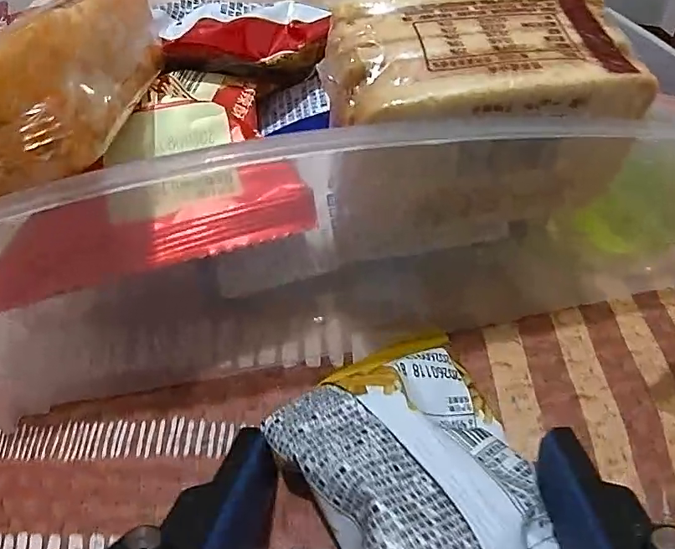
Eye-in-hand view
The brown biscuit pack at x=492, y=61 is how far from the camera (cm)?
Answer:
~9.9 cm
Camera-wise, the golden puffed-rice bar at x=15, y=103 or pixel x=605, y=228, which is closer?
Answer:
the golden puffed-rice bar at x=15, y=103
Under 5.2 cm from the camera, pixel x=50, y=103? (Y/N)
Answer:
N
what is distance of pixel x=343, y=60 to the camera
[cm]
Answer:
~10.3 cm
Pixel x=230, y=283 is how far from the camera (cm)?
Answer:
~11.7 cm
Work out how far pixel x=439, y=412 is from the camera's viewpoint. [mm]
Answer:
~114 mm
